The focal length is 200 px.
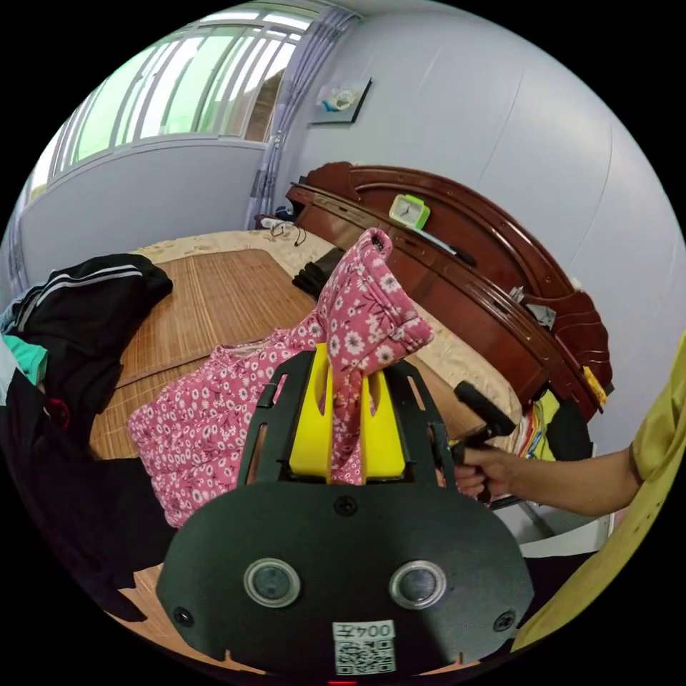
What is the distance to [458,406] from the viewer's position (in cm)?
60.6

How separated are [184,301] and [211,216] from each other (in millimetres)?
1362

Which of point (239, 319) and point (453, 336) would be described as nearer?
point (239, 319)

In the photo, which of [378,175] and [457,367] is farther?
[378,175]

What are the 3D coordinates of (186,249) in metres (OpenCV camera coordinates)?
(-0.789, -0.497, 0.751)

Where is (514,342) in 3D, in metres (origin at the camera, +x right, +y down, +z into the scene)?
(0.698, -0.027, 0.653)

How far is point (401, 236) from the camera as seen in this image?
2.920 feet

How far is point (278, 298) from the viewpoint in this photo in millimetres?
708

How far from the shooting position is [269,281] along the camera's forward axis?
772mm

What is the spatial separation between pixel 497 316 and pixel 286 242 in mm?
1180

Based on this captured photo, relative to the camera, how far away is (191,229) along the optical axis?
1.228 m

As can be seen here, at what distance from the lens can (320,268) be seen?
83.2 cm

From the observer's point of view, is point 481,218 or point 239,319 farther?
point 481,218

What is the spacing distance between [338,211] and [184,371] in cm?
118.6

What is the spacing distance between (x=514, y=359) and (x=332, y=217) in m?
1.238

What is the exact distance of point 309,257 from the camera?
40.36 inches

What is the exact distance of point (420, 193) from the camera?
0.871 metres

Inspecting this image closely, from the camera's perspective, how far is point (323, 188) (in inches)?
48.21

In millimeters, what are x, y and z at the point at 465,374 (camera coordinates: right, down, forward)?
(465, 95, 692)

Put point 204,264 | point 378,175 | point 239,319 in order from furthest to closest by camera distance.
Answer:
1. point 378,175
2. point 204,264
3. point 239,319

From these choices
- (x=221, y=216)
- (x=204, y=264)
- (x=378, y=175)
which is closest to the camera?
(x=204, y=264)

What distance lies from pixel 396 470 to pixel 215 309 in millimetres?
685

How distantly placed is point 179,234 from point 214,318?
1449 mm
